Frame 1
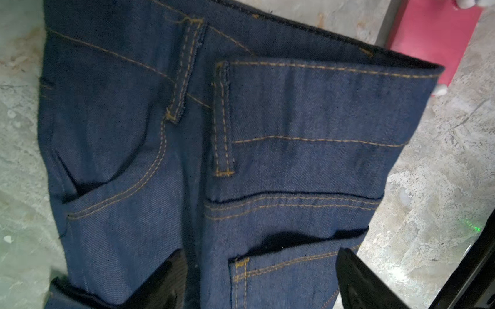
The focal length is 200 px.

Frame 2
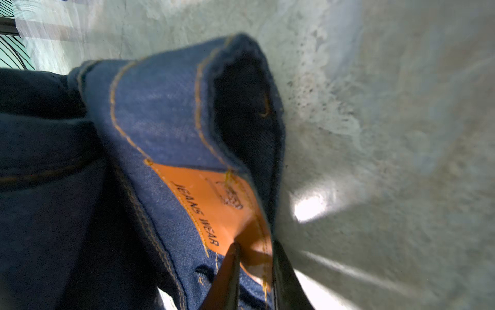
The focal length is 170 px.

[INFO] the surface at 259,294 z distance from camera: 10 centimeters
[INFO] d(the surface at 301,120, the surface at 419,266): 6 centimeters
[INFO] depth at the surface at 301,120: 7 centimeters
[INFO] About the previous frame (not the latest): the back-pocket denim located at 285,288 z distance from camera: 16 centimeters
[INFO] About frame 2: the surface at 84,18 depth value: 16 centimeters
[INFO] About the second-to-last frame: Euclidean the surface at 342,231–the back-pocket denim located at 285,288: 6 centimeters
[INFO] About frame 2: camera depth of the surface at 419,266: 6 centimeters
